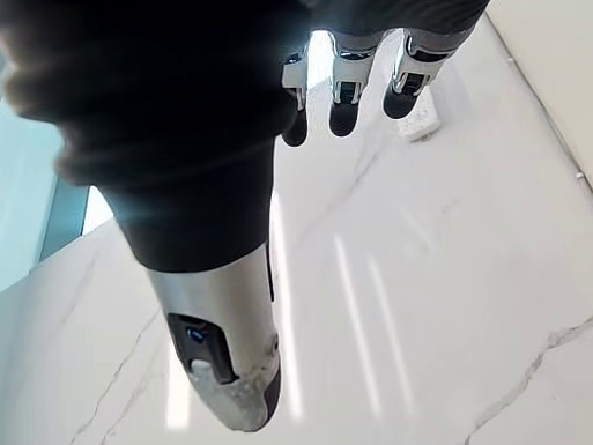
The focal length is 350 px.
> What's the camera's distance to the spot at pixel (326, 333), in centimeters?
Roughly 63.4 centimeters.
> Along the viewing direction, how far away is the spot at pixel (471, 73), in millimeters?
Depth: 675 millimeters.
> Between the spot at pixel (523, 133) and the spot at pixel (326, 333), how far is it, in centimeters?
Just about 45.7 centimeters.
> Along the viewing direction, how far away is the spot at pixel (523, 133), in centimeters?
Looks like 59.0 centimeters.
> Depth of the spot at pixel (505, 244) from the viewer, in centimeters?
Roughly 54.5 centimeters from the viewpoint.
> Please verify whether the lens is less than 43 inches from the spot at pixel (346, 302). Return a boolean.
true
